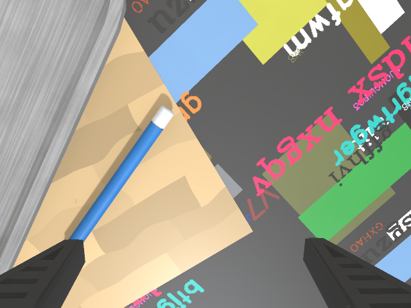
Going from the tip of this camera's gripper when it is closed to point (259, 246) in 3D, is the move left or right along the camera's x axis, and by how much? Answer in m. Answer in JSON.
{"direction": "right", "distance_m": 0.045}

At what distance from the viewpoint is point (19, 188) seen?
23.4cm

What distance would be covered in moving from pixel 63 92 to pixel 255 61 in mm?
130

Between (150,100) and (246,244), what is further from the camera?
(246,244)

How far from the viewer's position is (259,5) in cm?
22.8

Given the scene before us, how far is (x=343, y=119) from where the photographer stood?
25.4cm

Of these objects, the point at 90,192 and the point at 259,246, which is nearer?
the point at 90,192

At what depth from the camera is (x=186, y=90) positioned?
0.235 metres

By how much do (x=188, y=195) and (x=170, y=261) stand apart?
0.184 feet

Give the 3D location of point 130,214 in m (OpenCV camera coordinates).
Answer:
(-0.055, 0.045, 0.251)

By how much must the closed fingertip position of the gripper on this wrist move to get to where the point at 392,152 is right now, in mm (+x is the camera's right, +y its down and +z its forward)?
(148, -28, 171)

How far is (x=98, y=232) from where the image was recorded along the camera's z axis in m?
0.252

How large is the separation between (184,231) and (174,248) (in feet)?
0.053

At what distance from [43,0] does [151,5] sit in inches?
2.56

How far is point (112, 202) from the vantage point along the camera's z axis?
9.74 inches

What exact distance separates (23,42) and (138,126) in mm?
87

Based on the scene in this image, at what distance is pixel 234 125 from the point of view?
0.805ft

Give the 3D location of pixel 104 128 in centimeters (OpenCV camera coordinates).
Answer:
(-6.9, -1.8, 23.4)

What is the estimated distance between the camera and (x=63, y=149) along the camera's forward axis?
0.223 metres

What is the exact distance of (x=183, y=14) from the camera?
0.223 m

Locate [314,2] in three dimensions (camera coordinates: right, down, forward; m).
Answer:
(0.074, -0.103, 0.232)

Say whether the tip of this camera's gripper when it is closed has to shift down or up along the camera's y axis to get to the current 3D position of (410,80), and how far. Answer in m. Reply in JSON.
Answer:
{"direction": "up", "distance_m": 0.081}

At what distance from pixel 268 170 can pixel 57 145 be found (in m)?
0.148

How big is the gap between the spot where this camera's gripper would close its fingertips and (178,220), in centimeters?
16.5
